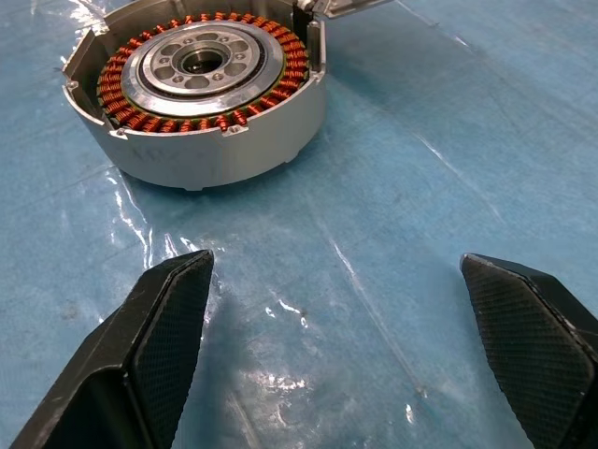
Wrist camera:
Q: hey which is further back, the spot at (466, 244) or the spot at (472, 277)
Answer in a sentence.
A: Between the spot at (472, 277) and the spot at (466, 244), the one that lies farther from the camera is the spot at (466, 244).
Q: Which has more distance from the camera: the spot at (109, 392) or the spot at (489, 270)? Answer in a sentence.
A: For the spot at (489, 270) versus the spot at (109, 392), the deeper object is the spot at (489, 270).
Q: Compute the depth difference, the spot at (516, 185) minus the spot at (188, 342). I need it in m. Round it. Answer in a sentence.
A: The camera's distance to the spot at (516, 185) is greater than its distance to the spot at (188, 342) by 0.05 m.
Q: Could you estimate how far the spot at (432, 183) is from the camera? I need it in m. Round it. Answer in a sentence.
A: The distance between the lens and the spot at (432, 183) is 0.14 m.
